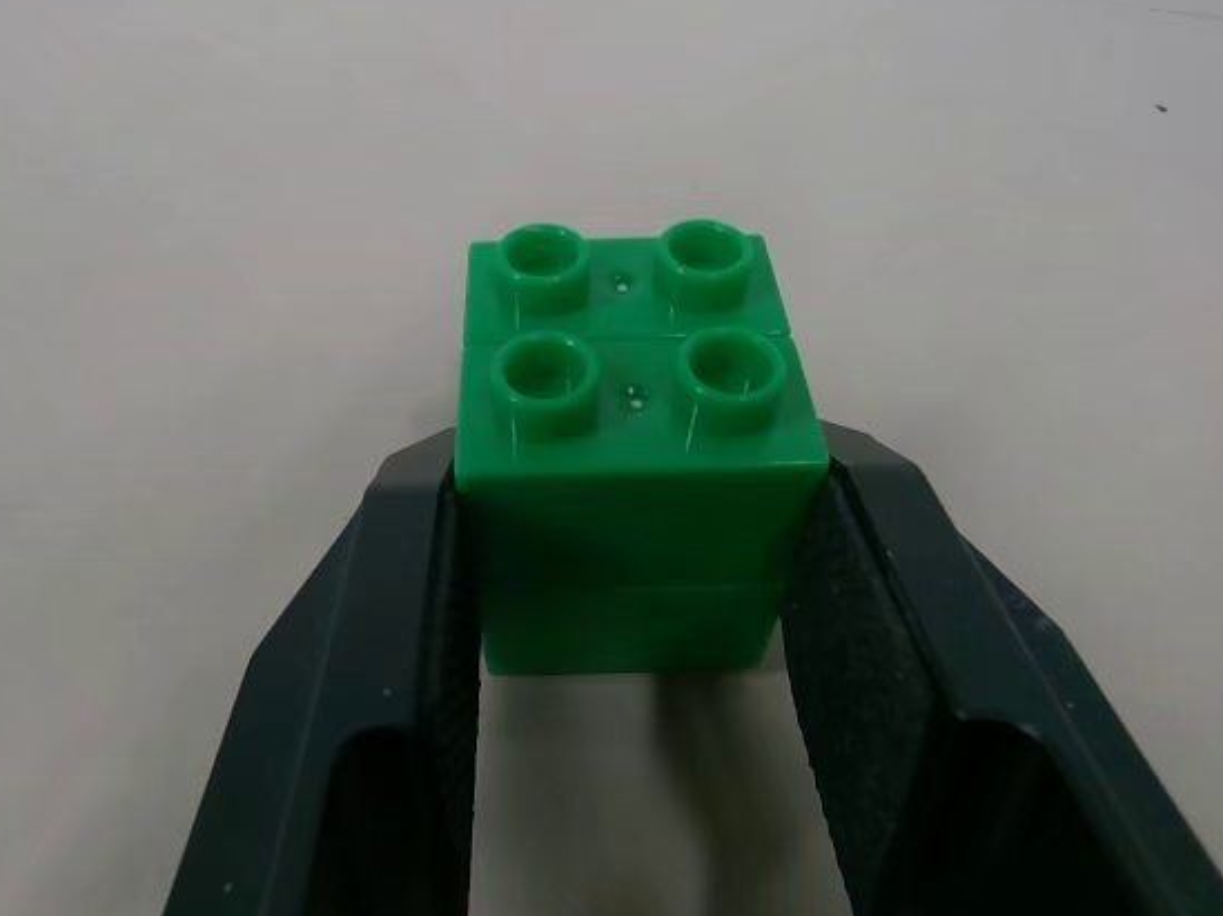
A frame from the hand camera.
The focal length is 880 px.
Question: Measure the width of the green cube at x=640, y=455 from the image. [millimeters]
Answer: 33 millimeters

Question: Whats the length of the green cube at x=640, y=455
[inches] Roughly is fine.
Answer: 2 inches

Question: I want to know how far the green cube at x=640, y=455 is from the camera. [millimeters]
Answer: 78 millimeters

